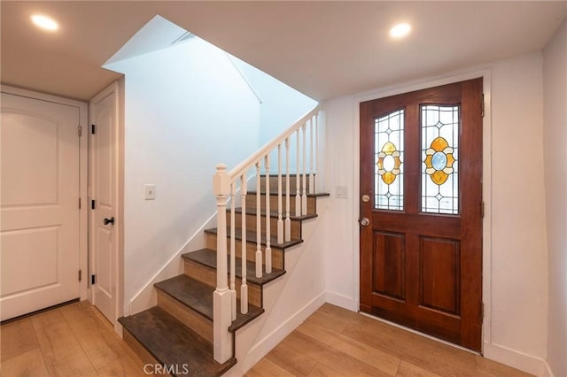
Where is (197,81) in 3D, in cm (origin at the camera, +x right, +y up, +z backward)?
(-87, 107, -238)

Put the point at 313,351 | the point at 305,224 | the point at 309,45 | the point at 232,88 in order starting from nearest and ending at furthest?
1. the point at 309,45
2. the point at 313,351
3. the point at 305,224
4. the point at 232,88

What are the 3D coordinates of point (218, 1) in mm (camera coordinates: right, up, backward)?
(-298, 858, -1088)

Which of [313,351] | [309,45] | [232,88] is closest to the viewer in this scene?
[309,45]

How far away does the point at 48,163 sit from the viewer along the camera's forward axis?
7.33 feet

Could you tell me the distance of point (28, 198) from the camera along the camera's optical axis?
2.15 m

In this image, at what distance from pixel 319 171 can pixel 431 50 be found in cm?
136

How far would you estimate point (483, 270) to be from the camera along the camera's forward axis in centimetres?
169

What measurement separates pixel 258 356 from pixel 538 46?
2.70m

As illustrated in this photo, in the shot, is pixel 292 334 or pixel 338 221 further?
pixel 338 221

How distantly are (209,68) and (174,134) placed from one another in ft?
2.80

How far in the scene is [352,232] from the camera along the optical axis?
2297mm

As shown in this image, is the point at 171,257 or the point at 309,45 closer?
the point at 309,45

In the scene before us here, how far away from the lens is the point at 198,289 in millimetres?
1997

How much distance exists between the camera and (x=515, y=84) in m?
1.58

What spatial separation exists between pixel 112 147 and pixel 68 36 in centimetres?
84

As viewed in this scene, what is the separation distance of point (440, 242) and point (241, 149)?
222 cm

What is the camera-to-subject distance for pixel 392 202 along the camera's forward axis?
2072mm

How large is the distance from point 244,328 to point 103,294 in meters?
1.55

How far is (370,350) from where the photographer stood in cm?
176

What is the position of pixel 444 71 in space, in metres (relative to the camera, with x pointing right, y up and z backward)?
(1.20, 0.87, -1.77)

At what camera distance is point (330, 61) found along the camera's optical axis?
1655 mm
